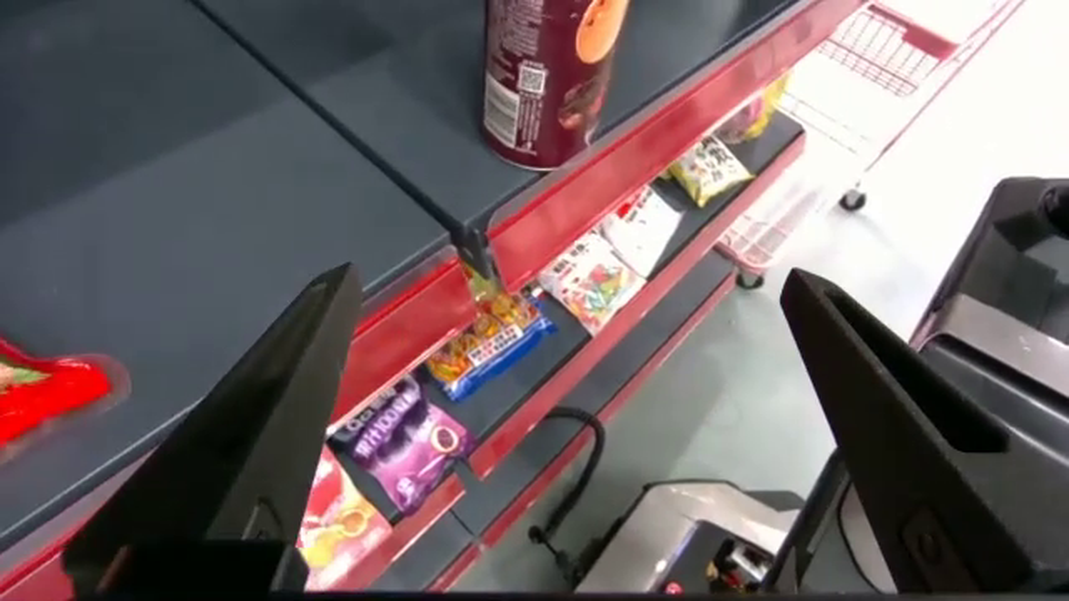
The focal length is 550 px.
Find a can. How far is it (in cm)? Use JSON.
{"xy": [552, 35], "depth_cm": 24.1}
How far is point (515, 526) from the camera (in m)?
1.07
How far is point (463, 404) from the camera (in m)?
0.66
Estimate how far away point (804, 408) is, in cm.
133.0
